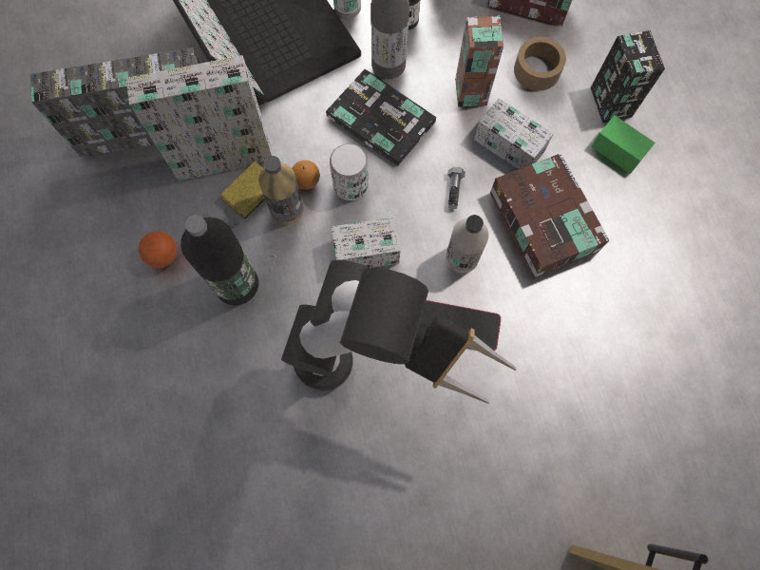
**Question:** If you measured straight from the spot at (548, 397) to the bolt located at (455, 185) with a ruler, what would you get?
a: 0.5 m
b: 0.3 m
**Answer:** a

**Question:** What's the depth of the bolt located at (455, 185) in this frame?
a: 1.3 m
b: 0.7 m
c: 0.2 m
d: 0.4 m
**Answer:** a

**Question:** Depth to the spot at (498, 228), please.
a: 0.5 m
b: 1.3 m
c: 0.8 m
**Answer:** b

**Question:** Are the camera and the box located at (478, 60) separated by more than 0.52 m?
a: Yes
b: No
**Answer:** a

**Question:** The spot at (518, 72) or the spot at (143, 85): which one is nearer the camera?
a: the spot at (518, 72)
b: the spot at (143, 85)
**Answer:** b

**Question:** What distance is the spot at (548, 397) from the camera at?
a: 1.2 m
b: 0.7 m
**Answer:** a

